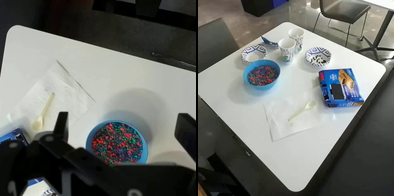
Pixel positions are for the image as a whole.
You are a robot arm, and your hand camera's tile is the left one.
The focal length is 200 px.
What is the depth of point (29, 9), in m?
0.875
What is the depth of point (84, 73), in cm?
61.8
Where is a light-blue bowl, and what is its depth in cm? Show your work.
Position in the image: (117, 143)
Edges: (85, 143), (145, 141)
Apparent size = √((145 − 85)² + (143 − 141)²) = 60 px
Physical size ≈ 17.0 cm
Distance = focal length × physical size / apparent size = 200 × 17.0 / 60 = 56.7 cm
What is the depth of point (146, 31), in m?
1.218
